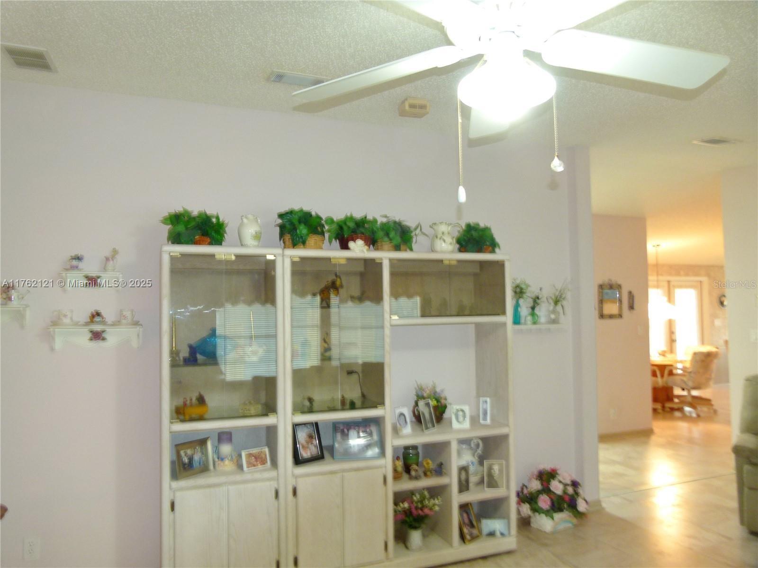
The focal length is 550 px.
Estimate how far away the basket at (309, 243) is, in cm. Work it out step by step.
Opposite edges: (282, 241), (324, 241)
Real span ≈ 26.1 cm
Span in the image = 324 − 282 = 42 px
Distance from the camera = focal length × real span / span in the image = 550 × 26.1 / 42 = 341.8 cm
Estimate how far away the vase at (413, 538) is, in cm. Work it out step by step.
Opposite edges: (414, 528), (414, 550)
Real span ≈ 13.8 cm
Span in the image = 550 − 528 = 22 px
Distance from the camera = focal length × real span / span in the image = 550 × 13.8 / 22 = 345.0 cm
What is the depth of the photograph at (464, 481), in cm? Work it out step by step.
Opposite edges: (463, 464), (463, 493)
Real span ≈ 17.4 cm
Span in the image = 493 − 464 = 29 px
Distance from the camera = focal length × real span / span in the image = 550 × 17.4 / 29 = 330.0 cm
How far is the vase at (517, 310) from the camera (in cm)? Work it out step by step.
Opposite edges: (518, 299), (516, 325)
Real span ≈ 18.7 cm
Span in the image = √((518 − 516)² + (325 − 299)²) = 26 px
Distance from the camera = focal length × real span / span in the image = 550 × 18.7 / 26 = 395.6 cm
